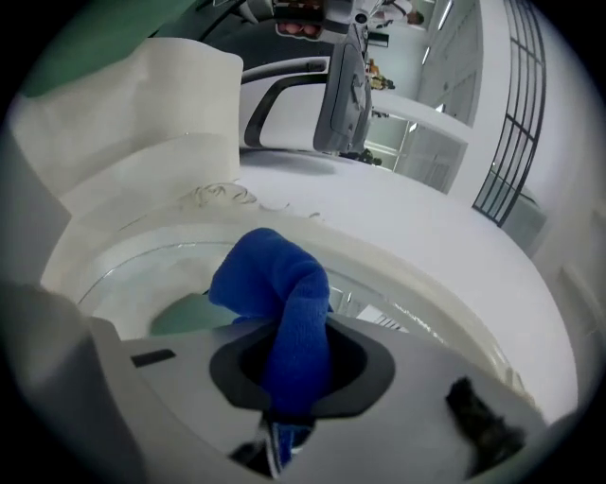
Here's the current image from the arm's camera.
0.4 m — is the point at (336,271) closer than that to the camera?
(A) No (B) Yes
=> B
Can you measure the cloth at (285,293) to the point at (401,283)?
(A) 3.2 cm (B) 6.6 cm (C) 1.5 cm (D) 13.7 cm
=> D
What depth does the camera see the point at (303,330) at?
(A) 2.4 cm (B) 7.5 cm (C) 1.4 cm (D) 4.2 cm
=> B
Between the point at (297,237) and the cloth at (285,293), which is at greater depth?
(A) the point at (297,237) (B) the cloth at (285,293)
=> A
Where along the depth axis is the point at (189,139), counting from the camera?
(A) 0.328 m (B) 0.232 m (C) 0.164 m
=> B
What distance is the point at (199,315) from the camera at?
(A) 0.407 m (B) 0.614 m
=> A
